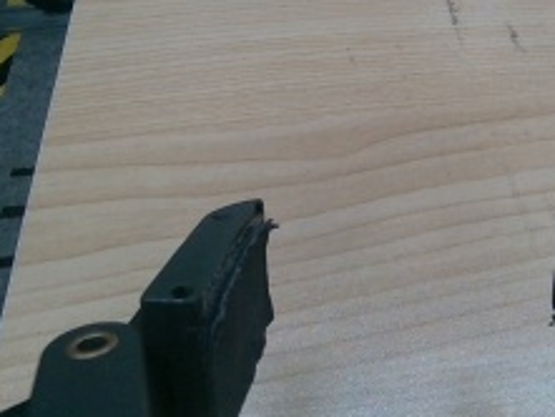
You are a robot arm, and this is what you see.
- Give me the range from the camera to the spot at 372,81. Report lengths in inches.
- Around 8.0 in.
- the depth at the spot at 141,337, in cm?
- Around 7.3 cm.
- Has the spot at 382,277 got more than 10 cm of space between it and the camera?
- Yes.
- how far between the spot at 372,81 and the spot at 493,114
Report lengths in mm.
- Around 46 mm.
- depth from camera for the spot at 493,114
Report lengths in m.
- Around 0.187 m.
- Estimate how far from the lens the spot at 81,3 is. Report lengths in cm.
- Around 24.6 cm.
